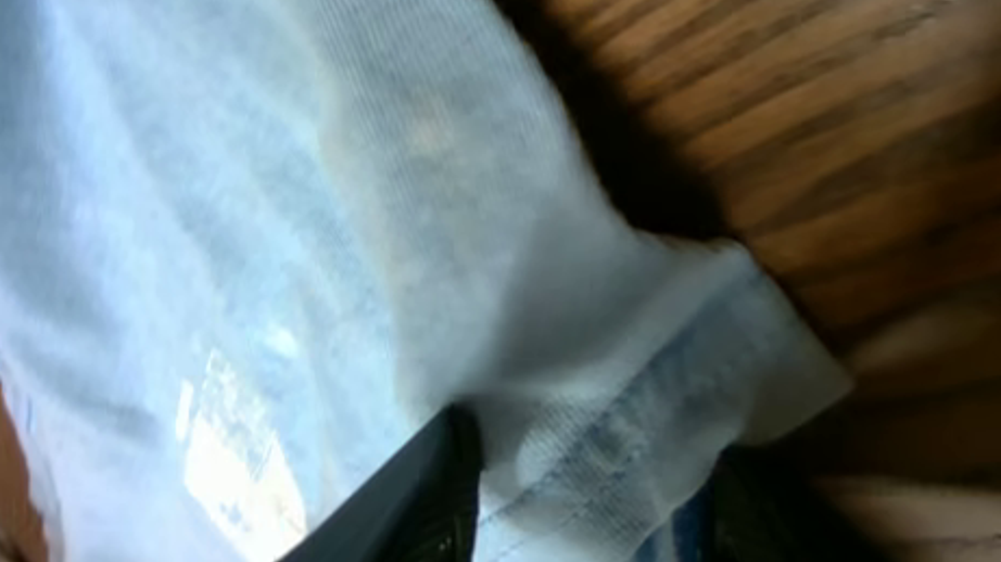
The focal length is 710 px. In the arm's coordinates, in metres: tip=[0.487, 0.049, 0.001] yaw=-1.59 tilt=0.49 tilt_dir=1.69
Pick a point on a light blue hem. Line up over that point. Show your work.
Light blue hem: pixel (615, 430)
Going straight down, the gripper lands at: (585, 448)
Offset right in the image ≈ 0.005 m
Offset up in the image ≈ 0.007 m
Image right, in the arm's axes = (cos(yaw), sin(yaw)) = (cos(-1.59), sin(-1.59)) = (-0.019, -1.000)
Image up, in the arm's axes = (-sin(yaw), cos(yaw)) = (1.000, -0.019)
Move = offset right * image right + offset up * image up = 0.005 * (-0.019, -1.000) + 0.007 * (1.000, -0.019) = (0.007, -0.005) m
New position = tip + move = (0.487, 0.049) + (0.007, -0.005) = (0.494, 0.044) m
Length of the move = sqrt(0.007^2 + (-0.005)^2) = 0.009 m
Already lined up (within 0.02 m)? 0.009 < 0.02, so yes
